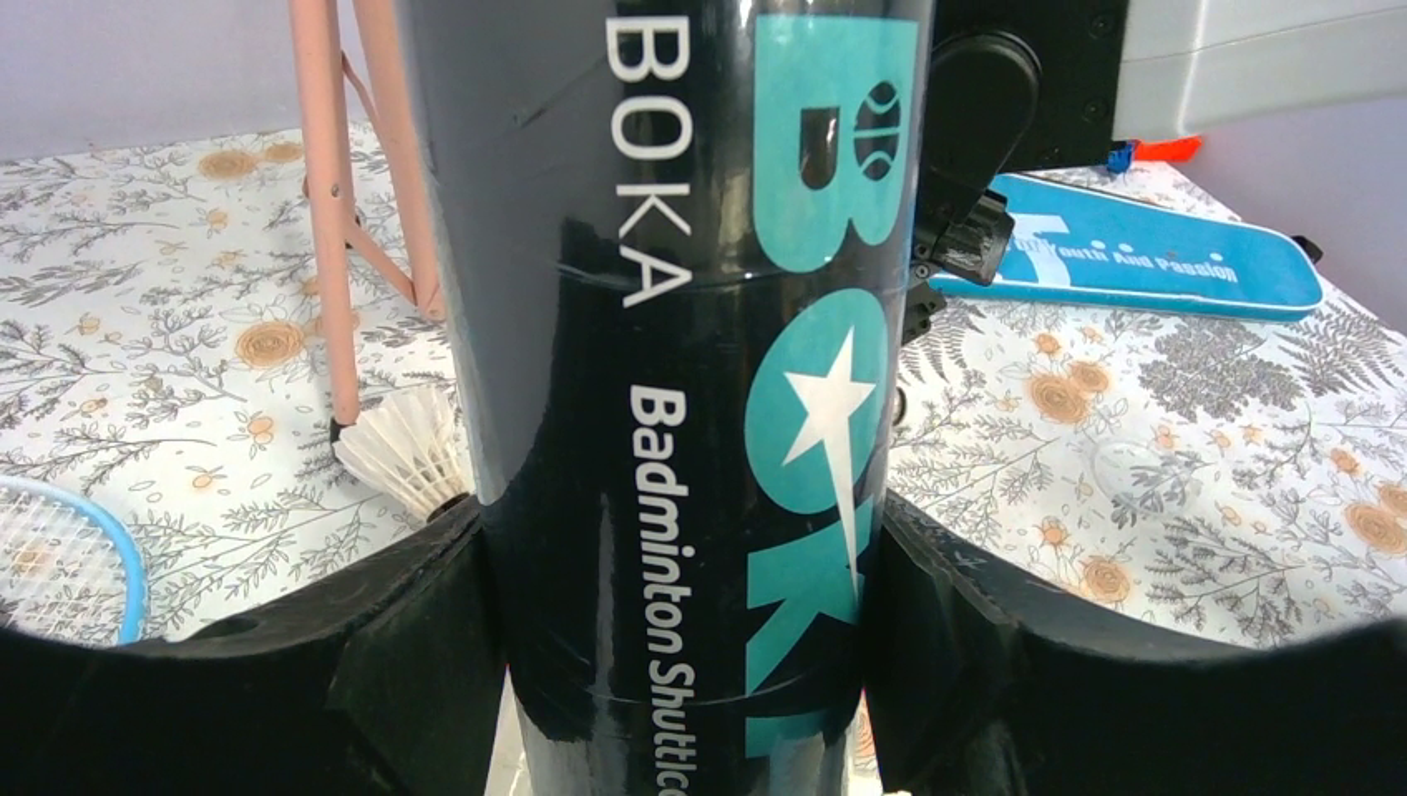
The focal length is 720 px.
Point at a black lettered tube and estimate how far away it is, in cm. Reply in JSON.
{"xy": [671, 141], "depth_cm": 6.5}
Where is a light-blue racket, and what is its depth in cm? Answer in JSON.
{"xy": [70, 559], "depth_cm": 34.8}
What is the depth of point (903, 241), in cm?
8.4
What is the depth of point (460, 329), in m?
0.085
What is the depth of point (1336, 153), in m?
0.646
